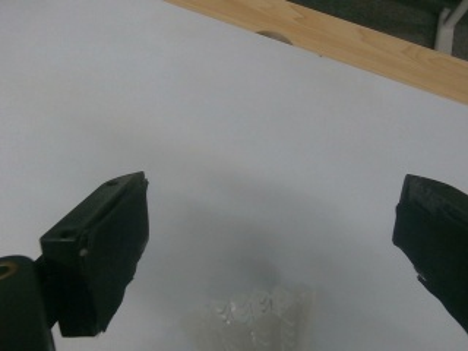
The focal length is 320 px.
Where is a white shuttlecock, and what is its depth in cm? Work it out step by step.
Position in the image: (258, 322)
Opposite edges: (185, 318), (309, 318)
Span in pixels = 309 - 185 = 124 px
Physical span ~ 7.0 cm
Distance = focal length * physical span / span in pixels = 320 * 7.0 / 124 = 18.1 cm
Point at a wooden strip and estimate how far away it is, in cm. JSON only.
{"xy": [454, 78], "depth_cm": 33.0}
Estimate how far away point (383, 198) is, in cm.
22.6
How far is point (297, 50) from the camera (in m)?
0.291
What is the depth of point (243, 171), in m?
0.221
